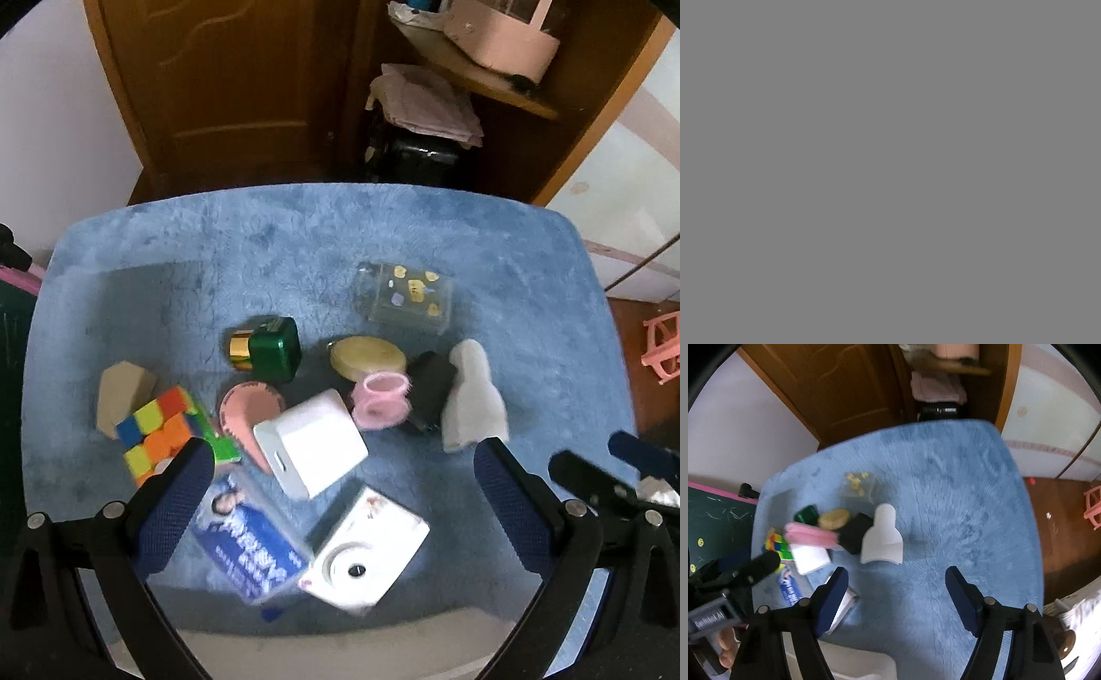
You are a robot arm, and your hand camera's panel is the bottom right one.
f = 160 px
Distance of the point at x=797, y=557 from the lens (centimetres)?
I'd say 20.7 cm.
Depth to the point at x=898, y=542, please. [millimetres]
Maybe 208 mm.
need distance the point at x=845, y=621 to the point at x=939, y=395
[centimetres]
Estimated: 90.0 cm.
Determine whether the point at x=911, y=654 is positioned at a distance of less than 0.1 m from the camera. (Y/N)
N.
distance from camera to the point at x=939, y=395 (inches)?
Its depth is about 21.8 in.
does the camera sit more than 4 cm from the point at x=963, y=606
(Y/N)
Y.
